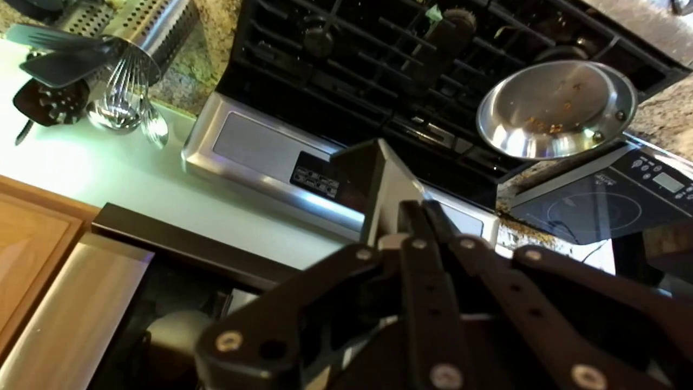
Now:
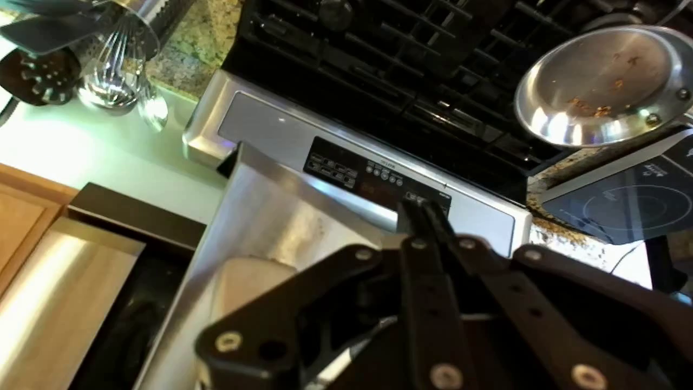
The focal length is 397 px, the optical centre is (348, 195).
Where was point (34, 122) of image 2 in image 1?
[46, 140]
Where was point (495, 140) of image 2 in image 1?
[466, 151]
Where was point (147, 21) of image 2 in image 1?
[150, 54]
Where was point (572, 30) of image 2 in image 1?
[525, 60]
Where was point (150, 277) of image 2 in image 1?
[158, 280]
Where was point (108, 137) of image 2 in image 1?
[114, 153]
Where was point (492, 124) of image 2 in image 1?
[463, 137]
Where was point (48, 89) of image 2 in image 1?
[62, 113]
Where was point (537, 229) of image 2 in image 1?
[509, 231]
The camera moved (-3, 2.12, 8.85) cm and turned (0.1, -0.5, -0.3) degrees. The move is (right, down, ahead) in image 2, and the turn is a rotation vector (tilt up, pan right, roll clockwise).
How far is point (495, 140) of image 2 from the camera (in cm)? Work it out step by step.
Same point in image 1: (466, 151)
Lens distortion: small
Corrected for the turn = (466, 151) rotated by (-0.1, 0.5, 0.3) degrees = (470, 152)
Disparity in x = 470 − 495 = -25 px
Pixels from centre = 470 − 348 = 122 px
Depth = (focal length × move right − pixels from centre × move ahead) ÷ disparity = (397 × (-3) − 122 × 8.85) ÷ (-25) = (-1191 − 1079.7) ÷ (-25) = -2270.7 ÷ (-25) = 90.8 cm
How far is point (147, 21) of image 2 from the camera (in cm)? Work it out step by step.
Same point in image 1: (150, 54)
Lens distortion: small
Corrected for the turn = (150, 54) rotated by (-0.1, 0.5, 0.3) degrees = (155, 54)
Disparity in y = 54 − 21 = 33 px
Pixels from centre = 54 − 195 = -141 px
Depth = (focal length × move down − pixels from centre × move ahead) ÷ disparity = (397 × 2.12 − (-141) × 8.85) ÷ 33 = (841.64 − (-1247.85)) ÷ 33 = 2089.49 ÷ 33 = 63.3 cm
